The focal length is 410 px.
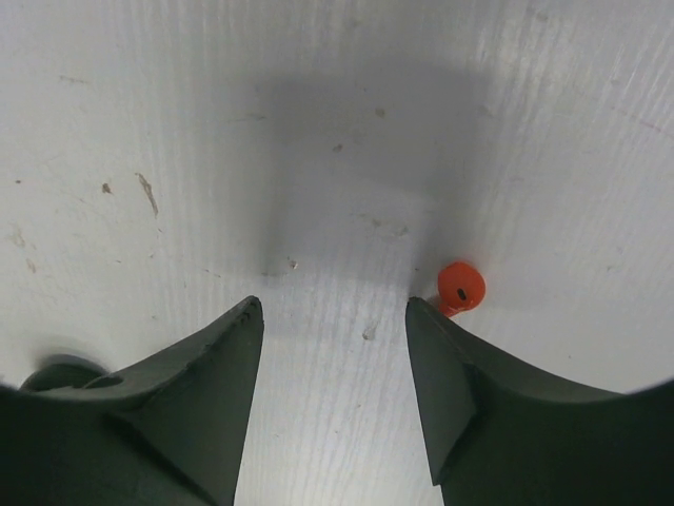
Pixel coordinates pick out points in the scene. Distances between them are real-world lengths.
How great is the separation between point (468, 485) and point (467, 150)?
88 millimetres

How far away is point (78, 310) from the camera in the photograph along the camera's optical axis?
0.184m

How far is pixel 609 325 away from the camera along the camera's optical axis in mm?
147

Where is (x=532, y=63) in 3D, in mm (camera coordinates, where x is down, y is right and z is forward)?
(-51, 51, 107)

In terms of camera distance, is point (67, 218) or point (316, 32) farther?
point (67, 218)

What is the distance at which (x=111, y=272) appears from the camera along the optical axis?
168 millimetres

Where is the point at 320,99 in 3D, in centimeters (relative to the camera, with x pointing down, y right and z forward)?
(-4.6, -0.5, 12.0)

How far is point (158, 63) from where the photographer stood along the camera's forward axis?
0.121m

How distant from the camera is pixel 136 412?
0.180 feet

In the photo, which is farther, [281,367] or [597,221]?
[281,367]

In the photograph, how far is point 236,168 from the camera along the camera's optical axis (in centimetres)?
13.6

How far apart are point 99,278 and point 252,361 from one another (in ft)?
0.287

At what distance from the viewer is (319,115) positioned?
122 mm

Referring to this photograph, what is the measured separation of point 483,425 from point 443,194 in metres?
0.077

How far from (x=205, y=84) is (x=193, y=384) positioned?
89 millimetres

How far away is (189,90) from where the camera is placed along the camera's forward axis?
0.124 m

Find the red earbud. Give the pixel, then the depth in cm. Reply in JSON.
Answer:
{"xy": [460, 285], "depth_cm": 14.1}

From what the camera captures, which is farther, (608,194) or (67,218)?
(67,218)
